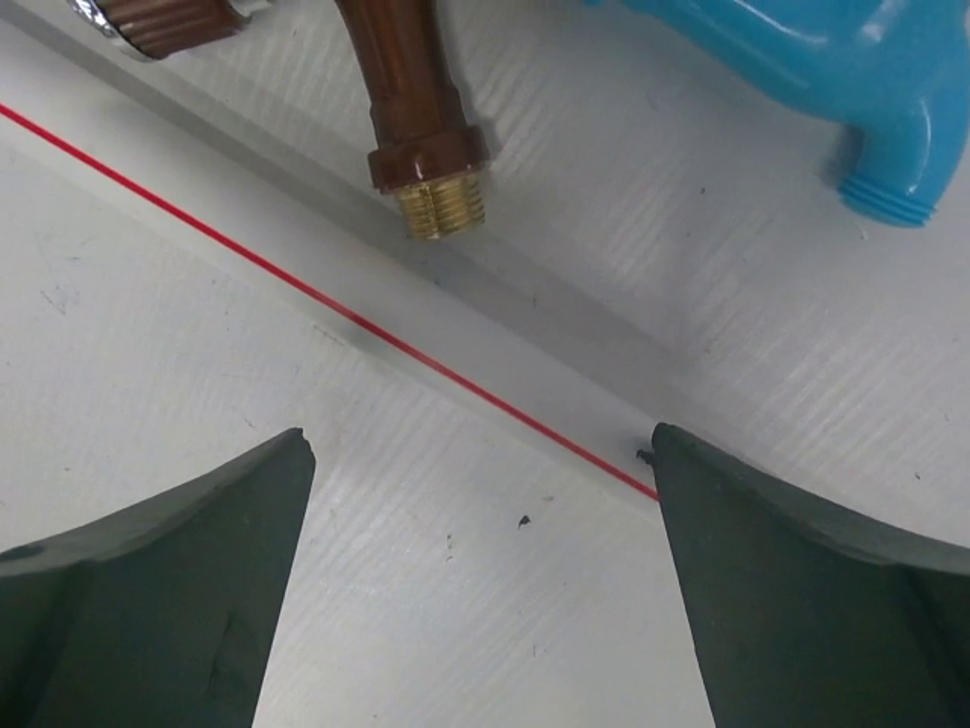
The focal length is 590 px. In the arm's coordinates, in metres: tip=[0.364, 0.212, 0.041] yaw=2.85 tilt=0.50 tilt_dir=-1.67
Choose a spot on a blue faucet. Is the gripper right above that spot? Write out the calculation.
Blue faucet: at (881, 67)
Spot straight below the gripper: (492, 395)
Error right in the picture ~ 0.079 m
Error up in the picture ~ 0.083 m
Picture right, in the arm's axes = (cos(yaw), sin(yaw)) = (cos(2.85), sin(2.85)) = (-0.958, 0.287)
Picture up, in the arm's axes = (-sin(yaw), cos(yaw)) = (-0.287, -0.958)
Move = error right * picture right + error up * picture up = 0.079 * (-0.958, 0.287) + 0.083 * (-0.287, -0.958) = (-0.100, -0.057) m
New position = tip + move = (0.364, 0.212) + (-0.100, -0.057) = (0.264, 0.155) m
Length of the move = sqrt((-0.100)**2 + (-0.057)**2) = 0.115 m
Lined up (within 0.02 m)? 0.115 >= 0.02, so no
